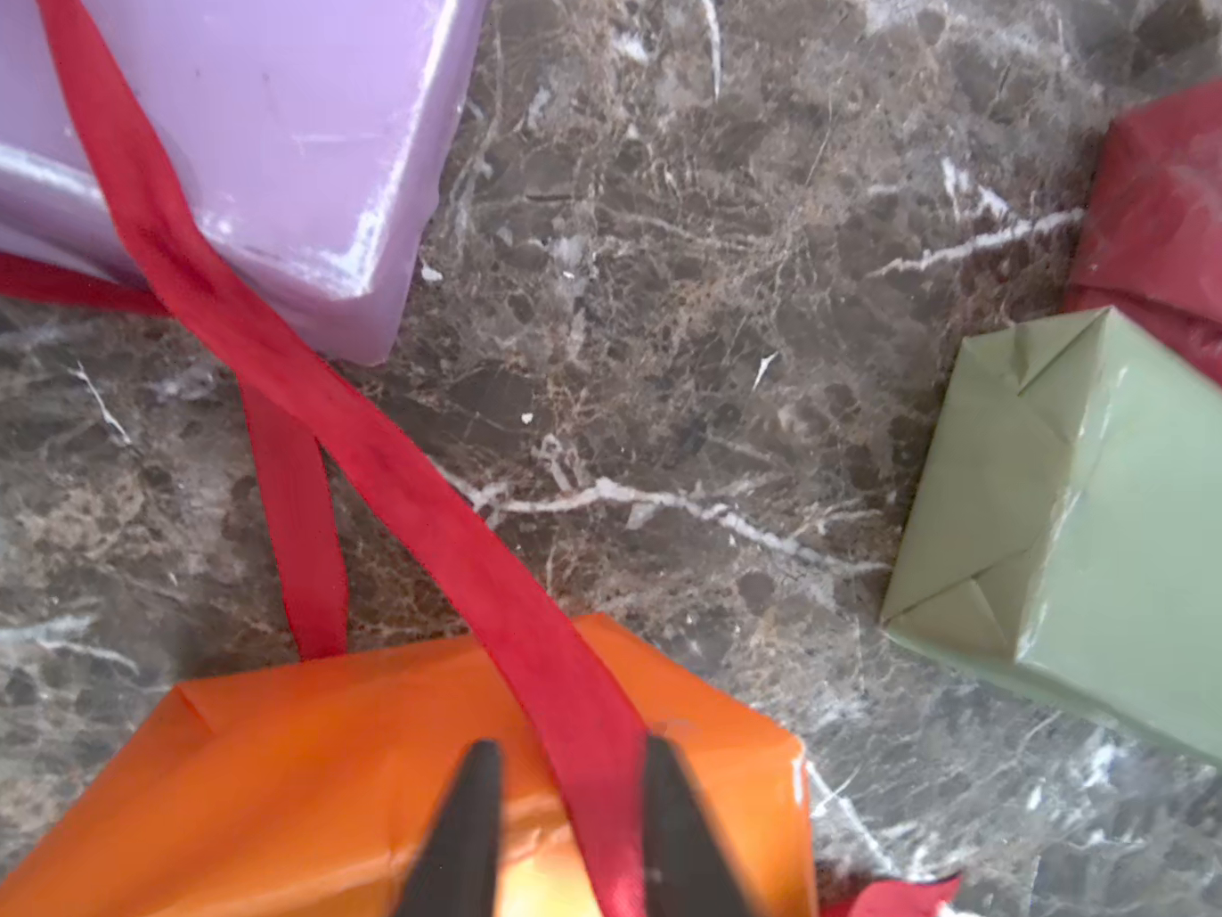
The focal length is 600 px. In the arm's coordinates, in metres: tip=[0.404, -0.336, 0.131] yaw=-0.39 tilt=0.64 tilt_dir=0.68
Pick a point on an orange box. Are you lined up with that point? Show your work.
Orange box: pixel (232, 850)
Going straight down, the gripper lands at: (557, 762)
Gap right in the picture: about -0.050 m
Gap up in the picture: about -0.012 m
Picture right, in the arm's axes = (cos(yaw), sin(yaw)) = (cos(-0.39), sin(-0.39)) = (0.925, -0.380)
Picture up, in the arm's axes = (-sin(yaw), cos(yaw)) = (0.380, 0.925)
Move = gap right * picture right + gap up * picture up = -0.050 * (0.925, -0.380) + (-0.012) * (0.380, 0.925) = (-0.051, 0.008) m
Target = tip + move = (0.404, -0.336) + (-0.051, 0.008) = (0.353, -0.328) m
Distance to move = sqrt((-0.051)^2 + 0.008^2) = 0.052 m
Lined up (within 0.02 m)? 0.052 >= 0.02, so no
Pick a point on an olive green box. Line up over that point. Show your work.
Olive green box: pixel (1123, 564)
Going straight down, the gripper lands at: (557, 762)
Gap right in the picture: about 0.228 m
Gap up in the picture: about 0.016 m
Picture right, in the arm's axes = (cos(yaw), sin(yaw)) = (cos(-0.39), sin(-0.39)) = (0.925, -0.380)
Picture up, in the arm's axes = (-sin(yaw), cos(yaw)) = (0.380, 0.925)
Move = gap right * picture right + gap up * picture up = 0.228 * (0.925, -0.380) + 0.016 * (0.380, 0.925) = (0.217, -0.072) m
Target = tip + move = (0.404, -0.336) + (0.217, -0.072) = (0.621, -0.408) m
Distance to move = sqrt(0.217^2 + (-0.072)^2) = 0.229 m
Lined up before the move (within 0.02 m)? 0.229 >= 0.02, so no
